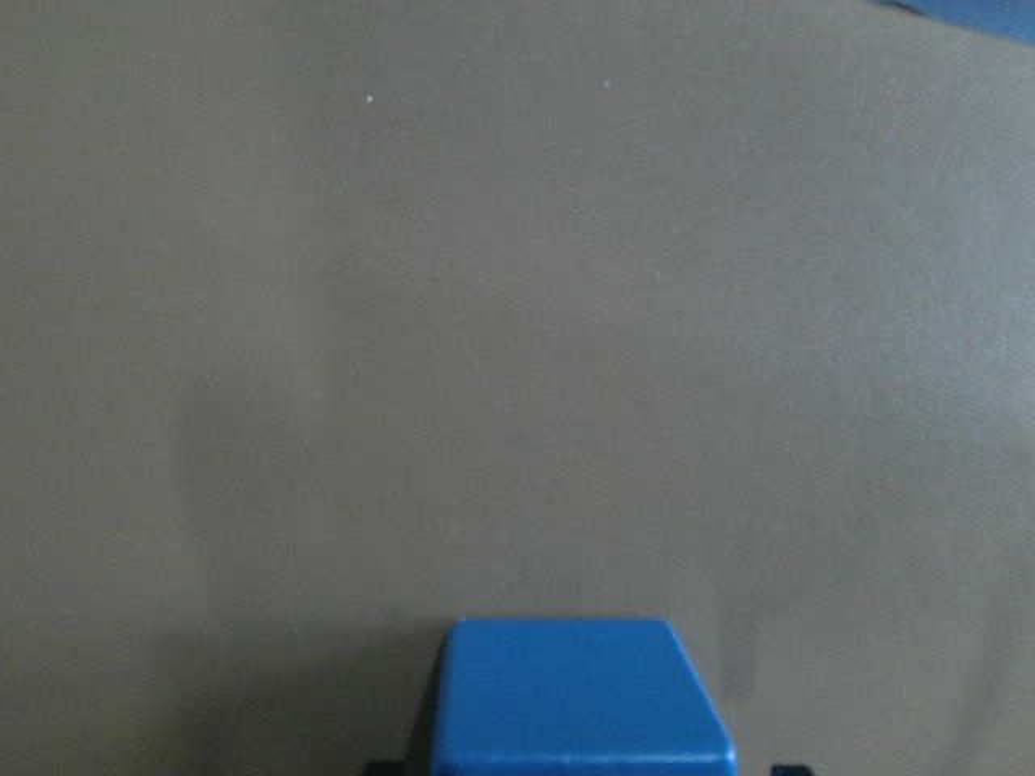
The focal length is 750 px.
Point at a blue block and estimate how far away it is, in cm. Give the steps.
Location: (540, 695)
Edges: (439, 697), (707, 697)
Size in pixels = 707 - 439 = 268 px
Physical size: about 4.9 cm
Distance from the camera = focal length * physical size / size in pixels = 750 * 4.9 / 268 = 13.7 cm
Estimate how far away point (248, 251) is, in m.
0.157
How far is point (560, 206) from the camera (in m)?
0.157
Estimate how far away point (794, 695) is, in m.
0.174
